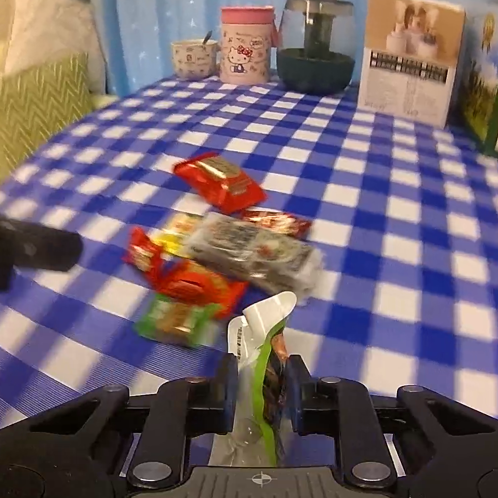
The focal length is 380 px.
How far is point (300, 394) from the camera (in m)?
0.096
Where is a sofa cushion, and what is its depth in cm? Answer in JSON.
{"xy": [13, 114], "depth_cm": 85.1}
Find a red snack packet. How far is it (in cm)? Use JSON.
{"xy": [213, 177], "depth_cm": 27.9}
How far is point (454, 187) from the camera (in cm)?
32.6
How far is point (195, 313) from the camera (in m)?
0.196
